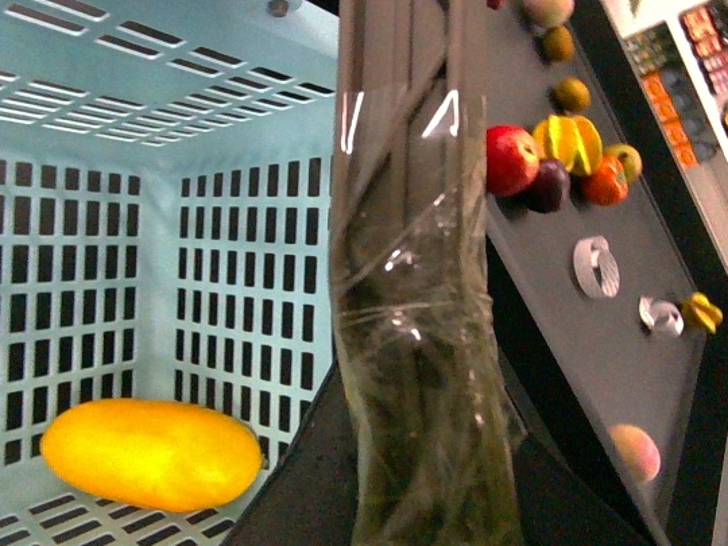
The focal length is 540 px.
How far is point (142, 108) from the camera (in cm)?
24.8
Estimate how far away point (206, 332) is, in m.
0.338
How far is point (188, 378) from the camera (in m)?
0.342
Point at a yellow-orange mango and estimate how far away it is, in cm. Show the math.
Position in the image: (151, 452)
Opposite edges: (42, 435), (260, 471)
Apparent size = √((260 - 42)² + (471 - 435)²) = 221 px
Real size ≈ 11.9 cm
Distance from the camera = focal length × real size / apparent size = 540 × 11.9 / 221 = 29.1 cm
